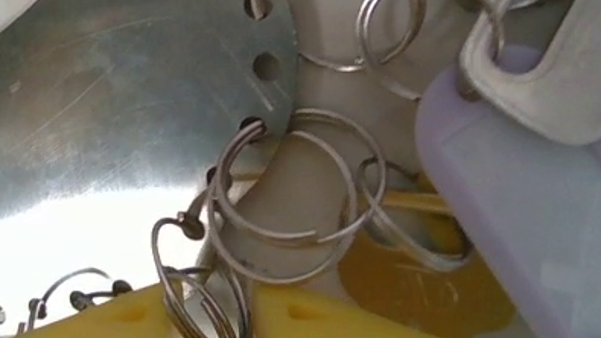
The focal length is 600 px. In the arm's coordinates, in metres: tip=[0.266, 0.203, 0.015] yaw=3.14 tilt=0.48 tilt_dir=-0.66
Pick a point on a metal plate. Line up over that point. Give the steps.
Metal plate: at (26, 165)
Where the gripper would land: (218, 310)
Offset right in the image ≈ -0.040 m
Offset up in the image ≈ 0.018 m
Image right, in the arm's axes = (cos(yaw), sin(yaw)) = (cos(3.14), sin(3.14)) = (-1.000, 0.002)
Image up, in the arm's axes = (-sin(yaw), cos(yaw)) = (-0.002, -1.000)
Move = offset right × image right + offset up × image up = -0.040 × (-1.000, 0.002) + 0.018 × (-0.002, -1.000) = (0.040, -0.018) m
Goal = tip + move = (0.266, 0.203) + (0.040, -0.018) = (0.306, 0.185) m
Length of the move = √(0.040² + (-0.018)²) = 0.044 m
Lined up to begin with (within 0.02 m)? 0.044 ≥ 0.02, so no
